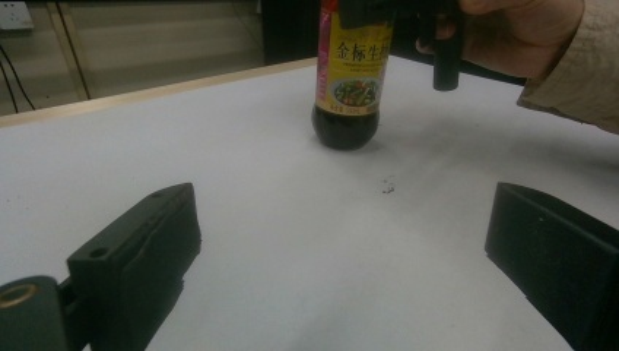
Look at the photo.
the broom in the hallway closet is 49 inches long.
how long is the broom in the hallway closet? the broom is 49 inches long.
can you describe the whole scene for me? a bottle of dark liquid with a yellow and red label stands on a white table, and a hand in a tan sleeve is holding a black object near its top. two dark gripper jaws are spread open at the left and right of the view. there's a pale wall with a socket and some black cables in the background.
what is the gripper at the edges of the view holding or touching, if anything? nothing, its jaws are empty
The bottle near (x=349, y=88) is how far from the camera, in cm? 26 cm
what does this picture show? a white tabletop with a dark bottle on it, a person's hand with a black object beside it, and open gripper jaws in the foreground.
